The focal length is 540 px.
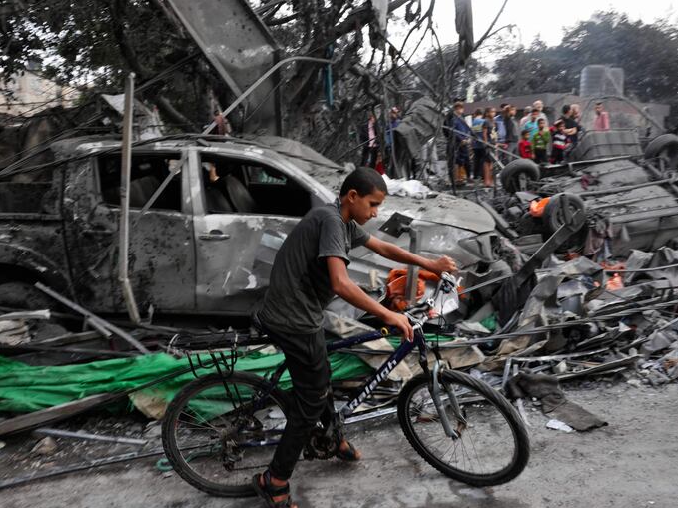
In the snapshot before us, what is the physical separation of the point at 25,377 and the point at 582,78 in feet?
72.1

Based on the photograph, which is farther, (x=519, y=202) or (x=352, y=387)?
(x=519, y=202)

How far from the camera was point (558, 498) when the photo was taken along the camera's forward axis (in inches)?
114

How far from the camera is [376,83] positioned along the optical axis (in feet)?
27.4

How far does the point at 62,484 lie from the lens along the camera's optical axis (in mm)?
3236

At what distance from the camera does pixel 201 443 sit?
3.22 m

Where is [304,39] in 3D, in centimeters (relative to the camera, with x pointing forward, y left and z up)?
(841, 54, 332)

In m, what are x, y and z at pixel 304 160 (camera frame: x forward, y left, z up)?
(5.30, 0.34, 0.92)

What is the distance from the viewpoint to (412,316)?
2895 mm

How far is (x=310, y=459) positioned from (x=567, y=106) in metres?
10.2

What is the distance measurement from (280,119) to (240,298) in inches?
158

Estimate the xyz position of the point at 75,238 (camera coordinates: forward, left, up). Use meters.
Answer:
(4.77, 2.32, 0.14)

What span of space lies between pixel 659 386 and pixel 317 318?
297 cm

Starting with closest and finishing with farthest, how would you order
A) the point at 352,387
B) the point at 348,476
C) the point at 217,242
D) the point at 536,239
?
the point at 348,476, the point at 352,387, the point at 217,242, the point at 536,239

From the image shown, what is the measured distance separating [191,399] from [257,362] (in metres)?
0.90

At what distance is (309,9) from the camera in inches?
321

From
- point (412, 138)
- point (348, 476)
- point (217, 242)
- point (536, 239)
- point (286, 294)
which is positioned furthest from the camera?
point (412, 138)

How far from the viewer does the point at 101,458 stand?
3495 mm

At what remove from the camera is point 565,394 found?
13.3 feet

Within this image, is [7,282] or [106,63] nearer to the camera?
[7,282]

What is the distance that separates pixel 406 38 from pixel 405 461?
6.15 m

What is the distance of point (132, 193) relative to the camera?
4.93m
